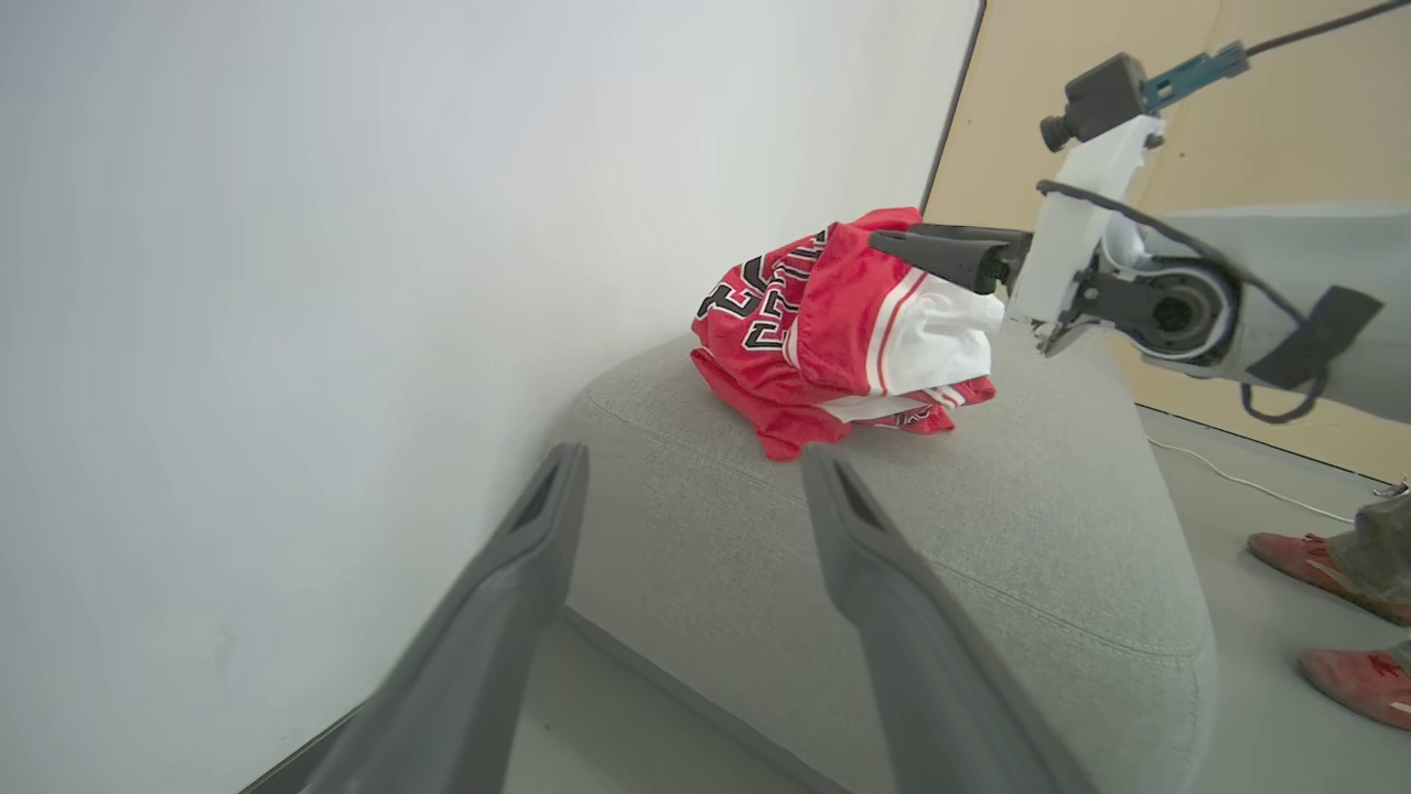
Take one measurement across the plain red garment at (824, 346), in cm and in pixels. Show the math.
Real size ≈ 19.5 cm
Edges: (707, 383), (960, 305)
Size in the image = √((960 − 707)² + (383 − 305)²) = 265 px
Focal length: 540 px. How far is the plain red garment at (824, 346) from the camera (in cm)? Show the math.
Distance from the camera = focal length × real size ÷ size in the image = 540 × 19.5 ÷ 265 = 39.7 cm
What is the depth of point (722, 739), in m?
0.511
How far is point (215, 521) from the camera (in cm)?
32.0
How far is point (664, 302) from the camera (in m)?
0.672
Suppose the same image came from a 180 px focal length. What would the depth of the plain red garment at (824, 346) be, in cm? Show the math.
Distance from the camera = focal length × real size ÷ size in the image = 180 × 19.5 ÷ 265 = 13.2 cm
